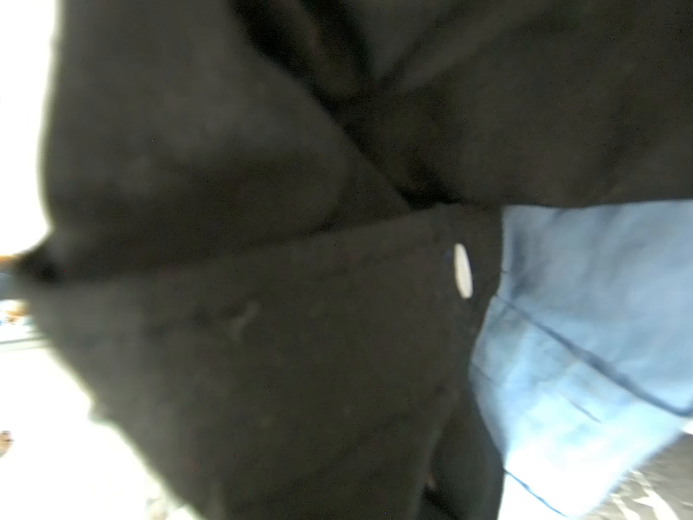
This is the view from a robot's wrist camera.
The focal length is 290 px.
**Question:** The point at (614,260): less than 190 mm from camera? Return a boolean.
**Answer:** True

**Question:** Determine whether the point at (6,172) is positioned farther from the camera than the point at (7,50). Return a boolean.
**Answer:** True

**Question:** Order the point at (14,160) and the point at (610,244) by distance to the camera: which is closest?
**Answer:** The point at (610,244).

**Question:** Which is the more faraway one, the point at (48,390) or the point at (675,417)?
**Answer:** The point at (48,390).

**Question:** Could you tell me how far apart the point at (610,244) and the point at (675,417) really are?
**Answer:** 48 mm.

